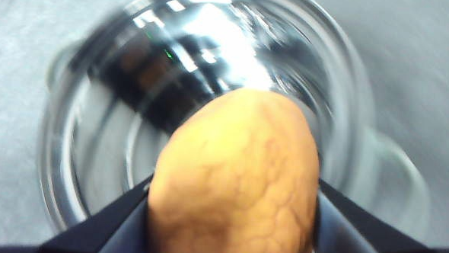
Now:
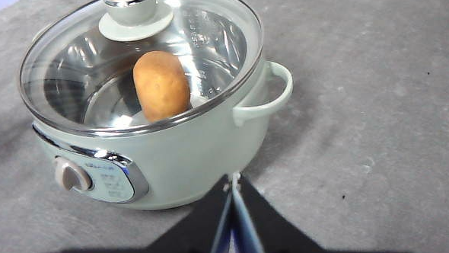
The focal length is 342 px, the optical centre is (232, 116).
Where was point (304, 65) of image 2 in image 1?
[411, 33]
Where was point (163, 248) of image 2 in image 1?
on the gripper
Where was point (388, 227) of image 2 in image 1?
out of view
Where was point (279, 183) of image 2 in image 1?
hidden
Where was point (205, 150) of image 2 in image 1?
out of view
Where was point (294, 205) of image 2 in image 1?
out of view
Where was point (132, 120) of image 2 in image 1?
hidden
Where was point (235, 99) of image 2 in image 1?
hidden
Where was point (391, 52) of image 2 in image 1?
out of view
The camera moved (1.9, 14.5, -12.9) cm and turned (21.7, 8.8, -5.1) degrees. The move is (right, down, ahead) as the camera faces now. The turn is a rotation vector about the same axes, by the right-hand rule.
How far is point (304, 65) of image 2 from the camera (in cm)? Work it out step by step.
In image 1: (411, 33)
Lens distortion: small
Without the rotation = (411, 33) rotated by (-21.7, -8.8, 5.1) degrees = (347, 178)
Disparity in y = 178 - 65 = 113 px
Pixels from centre = 178 - 116 = 62 px
Depth = (focal length × move down - pixels from centre × move ahead) / disparity = (342 × 14.5 - 62 × (-12.9)) / 113 = (4959 - (-799.8)) / 113 = 5758.8 / 113 = 51.0 cm
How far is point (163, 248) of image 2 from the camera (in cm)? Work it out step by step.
In image 1: it moves with the camera, so can't triangulate
Depth ≈ 7.7 cm
